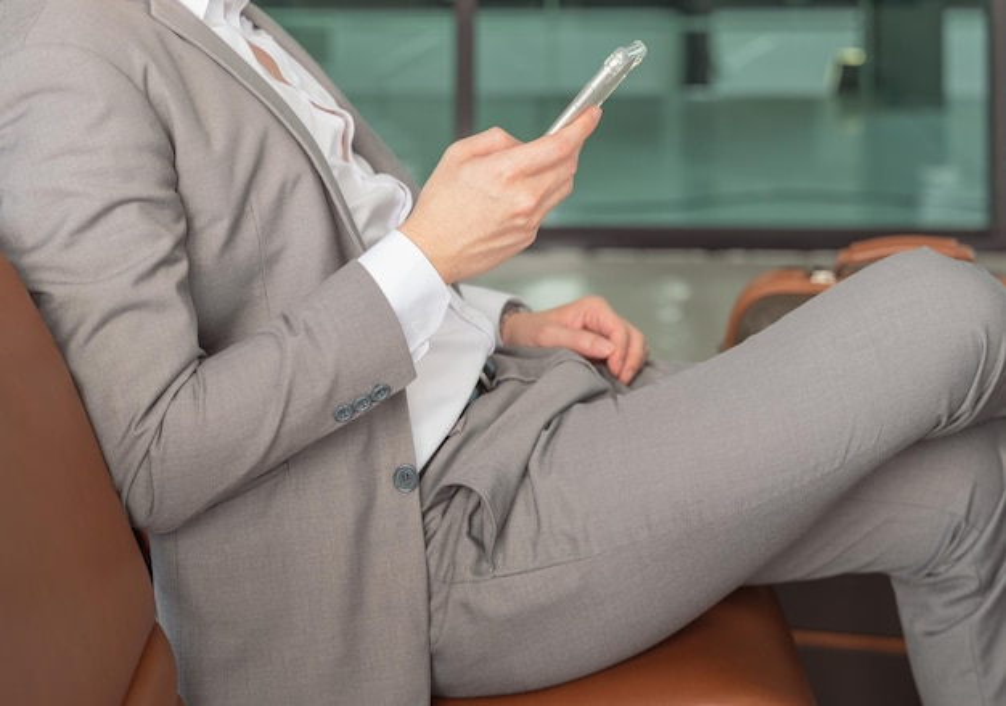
The depth of the smartphone located at [601, 82] is 1.5 m.
